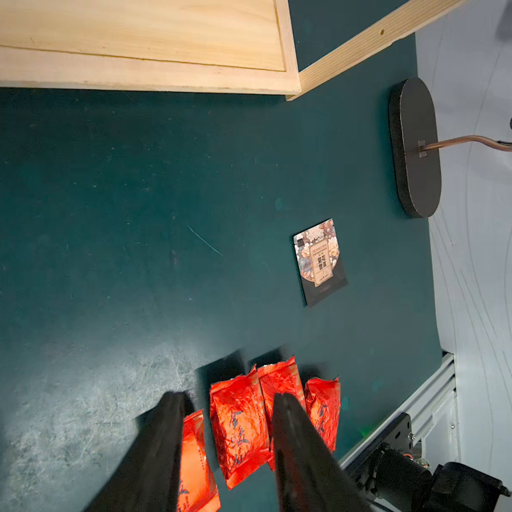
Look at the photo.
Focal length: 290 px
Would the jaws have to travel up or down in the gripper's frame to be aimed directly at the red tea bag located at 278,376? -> down
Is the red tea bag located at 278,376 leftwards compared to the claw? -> no
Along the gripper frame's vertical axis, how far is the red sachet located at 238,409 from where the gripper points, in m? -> down 0.159 m
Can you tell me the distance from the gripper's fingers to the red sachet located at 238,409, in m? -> 0.195 m
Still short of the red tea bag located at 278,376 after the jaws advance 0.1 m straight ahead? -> yes
